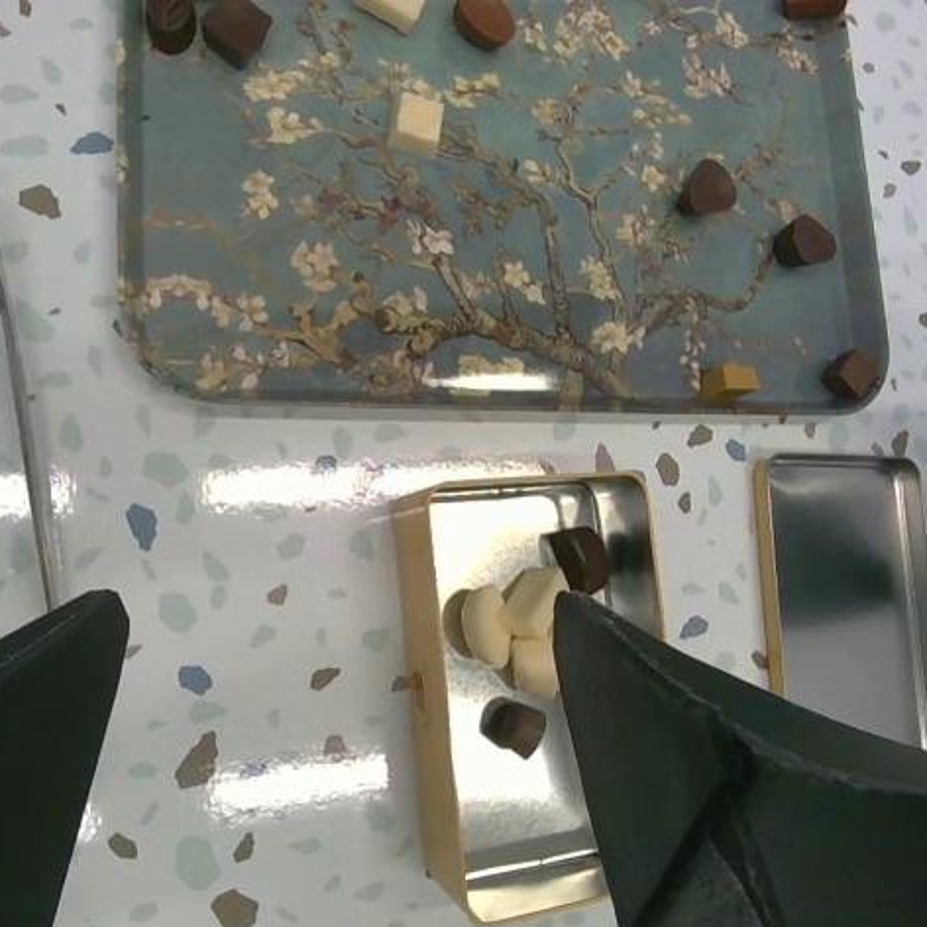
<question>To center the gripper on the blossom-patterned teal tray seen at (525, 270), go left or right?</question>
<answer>right</answer>
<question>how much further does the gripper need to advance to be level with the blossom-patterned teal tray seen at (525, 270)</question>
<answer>27.7 cm</answer>
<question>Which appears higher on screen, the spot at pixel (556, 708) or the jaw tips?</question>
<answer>the jaw tips</answer>
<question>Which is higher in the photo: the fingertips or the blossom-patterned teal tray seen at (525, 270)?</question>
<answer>the blossom-patterned teal tray seen at (525, 270)</answer>
